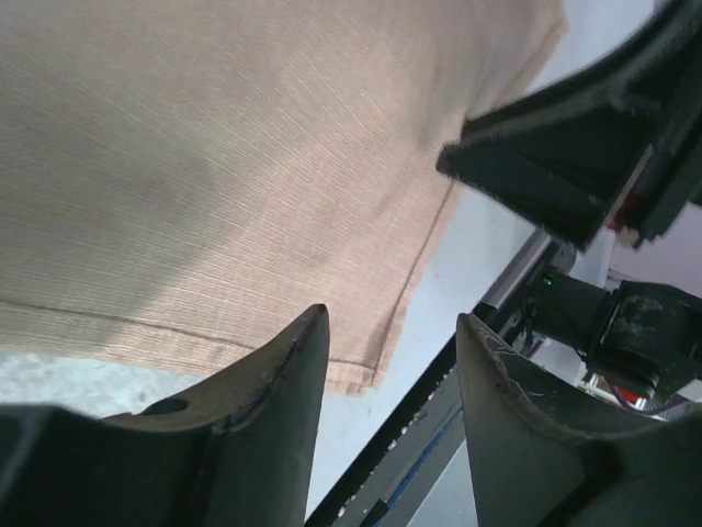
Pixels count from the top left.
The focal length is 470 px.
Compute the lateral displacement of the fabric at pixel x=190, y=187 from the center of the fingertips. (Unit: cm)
left: 6.2
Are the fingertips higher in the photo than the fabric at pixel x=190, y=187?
no
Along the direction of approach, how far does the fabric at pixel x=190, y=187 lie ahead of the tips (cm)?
3.0
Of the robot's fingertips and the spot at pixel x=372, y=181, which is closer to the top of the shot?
the spot at pixel x=372, y=181
